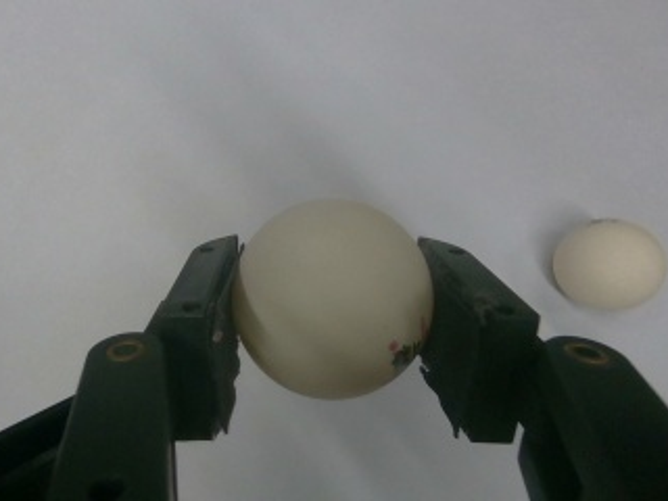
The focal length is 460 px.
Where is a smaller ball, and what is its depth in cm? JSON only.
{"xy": [608, 259], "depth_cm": 18.6}
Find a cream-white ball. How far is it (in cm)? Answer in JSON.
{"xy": [332, 287], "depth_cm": 6.9}
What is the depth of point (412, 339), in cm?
7.2
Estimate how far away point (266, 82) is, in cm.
22.9
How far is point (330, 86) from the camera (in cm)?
23.2
